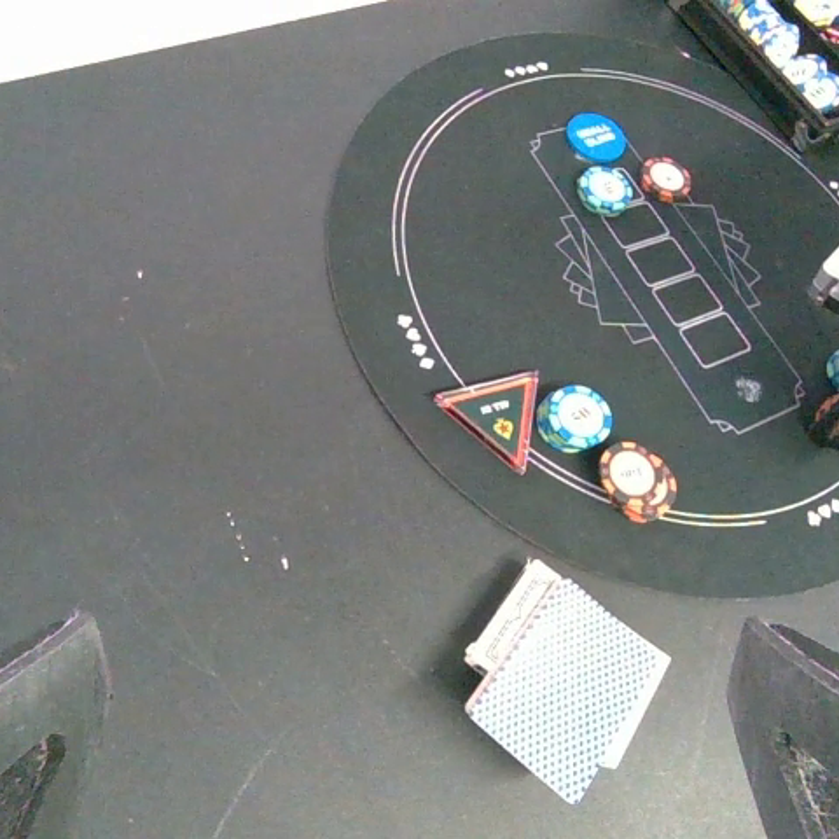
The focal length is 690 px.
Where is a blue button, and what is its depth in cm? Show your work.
Pixel: (596, 138)
Endpoints: (575, 117), (616, 158)
Size in pixels = √((616 - 575)² + (158 - 117)²) = 58 px
Actual size ≈ 4.7 cm
Distance = focal length · actual size / size in pixels = 690 · 4.7 / 58 = 55.9 cm
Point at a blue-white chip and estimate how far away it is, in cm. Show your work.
Pixel: (574, 415)
Endpoints: (537, 418), (612, 418)
Size in pixels = 612 - 537 = 75 px
Actual size ≈ 4.6 cm
Distance = focal length · actual size / size in pixels = 690 · 4.6 / 75 = 42.3 cm
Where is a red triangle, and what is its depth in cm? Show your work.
Pixel: (495, 409)
Endpoints: (444, 411), (531, 422)
Size in pixels = √((531 - 444)² + (422 - 411)²) = 88 px
Actual size ≈ 5.4 cm
Distance = focal length · actual size / size in pixels = 690 · 5.4 / 88 = 42.3 cm
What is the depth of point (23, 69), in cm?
47.7
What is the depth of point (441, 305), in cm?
45.3
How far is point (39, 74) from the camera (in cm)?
47.8
